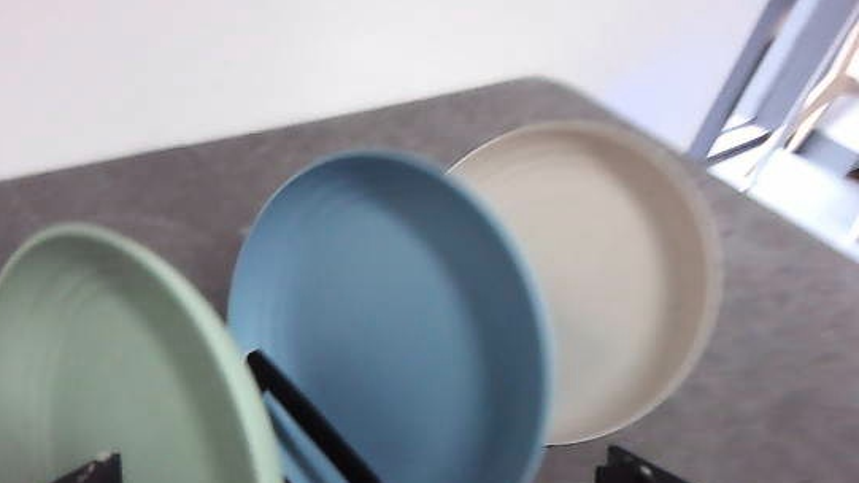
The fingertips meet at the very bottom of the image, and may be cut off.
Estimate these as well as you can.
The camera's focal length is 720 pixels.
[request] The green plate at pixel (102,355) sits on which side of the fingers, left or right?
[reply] Hmm, left.
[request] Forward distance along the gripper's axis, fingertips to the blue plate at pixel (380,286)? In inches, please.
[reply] That'd be 9.9 in.
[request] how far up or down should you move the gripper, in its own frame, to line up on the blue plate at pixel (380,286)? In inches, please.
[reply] In gripper coordinates, the vertical correction needed to align with the blue plate at pixel (380,286) is 1.6 in down.
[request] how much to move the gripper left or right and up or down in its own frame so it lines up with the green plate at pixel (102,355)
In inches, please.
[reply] Aligning the claw with the green plate at pixel (102,355) in the tool frame takes 4.4 in left and 1.9 in down.
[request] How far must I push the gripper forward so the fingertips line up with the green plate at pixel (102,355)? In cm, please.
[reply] The green plate at pixel (102,355) is 17.1 cm ahead.
